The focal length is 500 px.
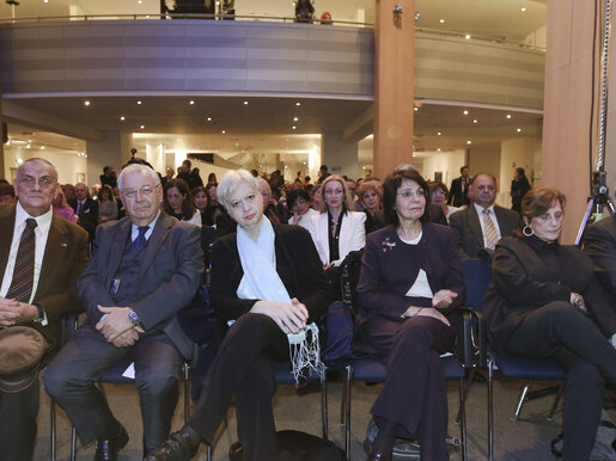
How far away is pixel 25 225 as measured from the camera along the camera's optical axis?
2517 millimetres

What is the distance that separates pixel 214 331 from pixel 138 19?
11.6m

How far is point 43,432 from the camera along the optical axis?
2710 millimetres

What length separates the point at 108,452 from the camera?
90.1 inches

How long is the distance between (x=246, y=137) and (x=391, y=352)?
18635 mm

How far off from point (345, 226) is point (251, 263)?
1.96m

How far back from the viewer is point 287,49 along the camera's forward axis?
12.2 metres

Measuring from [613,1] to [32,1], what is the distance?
1754 cm

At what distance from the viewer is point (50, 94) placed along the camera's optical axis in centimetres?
1185

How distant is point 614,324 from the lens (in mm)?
2479

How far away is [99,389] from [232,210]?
1.14m

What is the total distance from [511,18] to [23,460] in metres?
19.3

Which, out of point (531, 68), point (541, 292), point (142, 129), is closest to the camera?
point (541, 292)

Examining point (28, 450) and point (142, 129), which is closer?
point (28, 450)

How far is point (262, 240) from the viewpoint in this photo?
2.51 metres

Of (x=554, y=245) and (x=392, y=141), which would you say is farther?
(x=392, y=141)

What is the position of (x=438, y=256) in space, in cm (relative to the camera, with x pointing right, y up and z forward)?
(69, -14, 269)

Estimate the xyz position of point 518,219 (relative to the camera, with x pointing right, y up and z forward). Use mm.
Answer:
(1823, 92, 4474)

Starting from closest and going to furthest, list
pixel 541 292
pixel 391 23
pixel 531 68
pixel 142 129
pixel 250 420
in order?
pixel 250 420
pixel 541 292
pixel 391 23
pixel 531 68
pixel 142 129

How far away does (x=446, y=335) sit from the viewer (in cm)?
231

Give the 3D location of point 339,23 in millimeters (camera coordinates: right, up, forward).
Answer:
(728, 5028, 12441)

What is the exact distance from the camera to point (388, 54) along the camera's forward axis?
463 inches

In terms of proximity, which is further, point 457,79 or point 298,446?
point 457,79
